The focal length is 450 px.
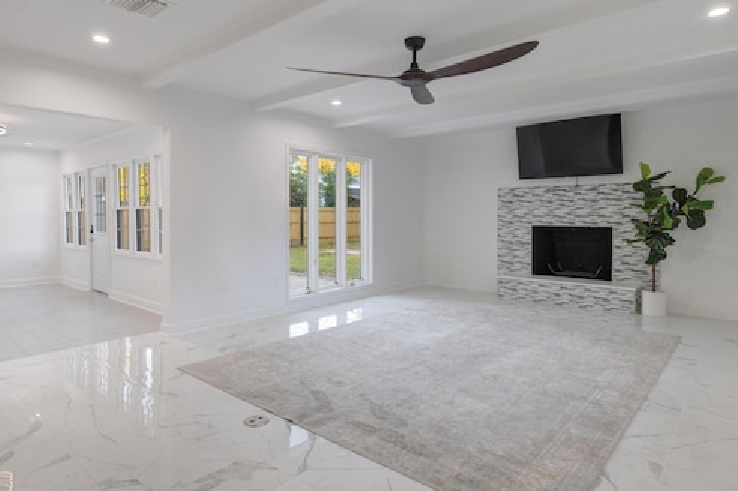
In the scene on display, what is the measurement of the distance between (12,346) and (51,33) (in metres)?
3.14

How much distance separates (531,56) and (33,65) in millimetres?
4470

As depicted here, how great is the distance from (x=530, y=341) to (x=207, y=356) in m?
3.25

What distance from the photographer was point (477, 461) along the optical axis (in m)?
2.56

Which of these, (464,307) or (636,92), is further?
(464,307)

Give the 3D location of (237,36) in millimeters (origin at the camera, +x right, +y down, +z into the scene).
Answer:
(-1017, -1617, 3352)

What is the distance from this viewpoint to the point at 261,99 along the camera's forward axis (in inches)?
214

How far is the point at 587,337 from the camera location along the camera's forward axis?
4.99 meters

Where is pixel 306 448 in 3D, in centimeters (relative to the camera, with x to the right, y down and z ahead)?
(-36, 116, 267)

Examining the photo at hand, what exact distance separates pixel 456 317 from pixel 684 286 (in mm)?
3006

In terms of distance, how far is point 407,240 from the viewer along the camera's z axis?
27.0ft

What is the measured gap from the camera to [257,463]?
2496 mm

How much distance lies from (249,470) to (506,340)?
10.6 ft

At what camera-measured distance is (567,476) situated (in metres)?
2.43

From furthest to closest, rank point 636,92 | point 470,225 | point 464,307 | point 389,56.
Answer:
point 470,225
point 464,307
point 636,92
point 389,56

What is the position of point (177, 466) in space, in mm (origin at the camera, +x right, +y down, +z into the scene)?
(-1027, 1173, 2451)

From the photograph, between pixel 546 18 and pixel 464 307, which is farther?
pixel 464 307

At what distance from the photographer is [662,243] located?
577 centimetres

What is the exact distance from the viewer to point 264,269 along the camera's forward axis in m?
5.92

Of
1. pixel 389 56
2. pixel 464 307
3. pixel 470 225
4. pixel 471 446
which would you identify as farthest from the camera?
pixel 470 225

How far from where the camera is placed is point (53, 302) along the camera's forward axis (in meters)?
6.74

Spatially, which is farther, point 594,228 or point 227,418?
point 594,228

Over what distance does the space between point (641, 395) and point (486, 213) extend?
4584mm
